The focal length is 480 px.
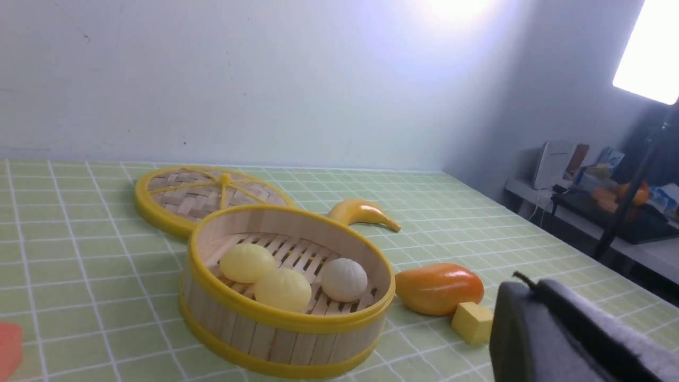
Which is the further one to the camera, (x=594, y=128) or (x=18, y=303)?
(x=594, y=128)

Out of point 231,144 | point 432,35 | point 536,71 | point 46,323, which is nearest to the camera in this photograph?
point 46,323

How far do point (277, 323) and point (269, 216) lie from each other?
20.6 cm

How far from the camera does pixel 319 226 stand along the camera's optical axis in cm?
60.3

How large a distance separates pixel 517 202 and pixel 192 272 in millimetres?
1109

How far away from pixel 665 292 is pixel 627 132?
70.5cm

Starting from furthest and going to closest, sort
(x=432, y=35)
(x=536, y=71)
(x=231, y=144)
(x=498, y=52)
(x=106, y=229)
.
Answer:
(x=536, y=71) > (x=498, y=52) > (x=432, y=35) > (x=231, y=144) > (x=106, y=229)

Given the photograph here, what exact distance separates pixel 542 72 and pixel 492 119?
0.17 meters

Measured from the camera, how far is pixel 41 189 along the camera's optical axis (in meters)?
0.60

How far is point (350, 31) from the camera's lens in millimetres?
851

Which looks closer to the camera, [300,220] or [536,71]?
[300,220]

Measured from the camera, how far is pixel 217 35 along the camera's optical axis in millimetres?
733

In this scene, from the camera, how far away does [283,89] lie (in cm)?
83.5

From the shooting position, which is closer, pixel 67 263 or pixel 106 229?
pixel 67 263

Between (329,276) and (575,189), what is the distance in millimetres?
1026

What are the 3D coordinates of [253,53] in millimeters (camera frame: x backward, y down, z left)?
(-777, -233, 143)

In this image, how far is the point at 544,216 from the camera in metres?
1.25

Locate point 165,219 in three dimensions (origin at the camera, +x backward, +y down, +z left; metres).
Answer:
(-0.590, 0.028, 0.217)

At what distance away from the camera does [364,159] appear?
3.342ft

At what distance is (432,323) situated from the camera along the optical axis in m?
0.57

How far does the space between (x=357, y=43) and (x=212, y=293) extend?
594 mm

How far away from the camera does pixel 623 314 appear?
736 mm

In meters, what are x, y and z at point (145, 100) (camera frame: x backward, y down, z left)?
(-0.723, -0.146, 0.295)
